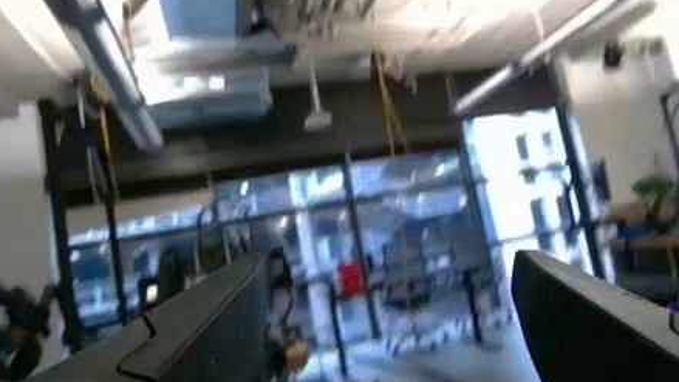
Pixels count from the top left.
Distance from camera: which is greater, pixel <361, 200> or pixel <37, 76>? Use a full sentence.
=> Of pixel <361, 200> and pixel <37, 76>, the more remote from the camera is pixel <361, 200>.
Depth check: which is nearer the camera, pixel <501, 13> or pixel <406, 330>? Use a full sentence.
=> Between pixel <501, 13> and pixel <406, 330>, the one closer to the camera is pixel <501, 13>.
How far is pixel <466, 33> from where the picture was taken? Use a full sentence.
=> The depth at pixel <466, 33> is 4.83 m.
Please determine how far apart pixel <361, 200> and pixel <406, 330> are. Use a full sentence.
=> The distance of pixel <361, 200> from pixel <406, 330> is about 1.46 m.
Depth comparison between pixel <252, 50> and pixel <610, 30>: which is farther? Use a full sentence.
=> Between pixel <252, 50> and pixel <610, 30>, the greater distance from the camera belongs to pixel <610, 30>.
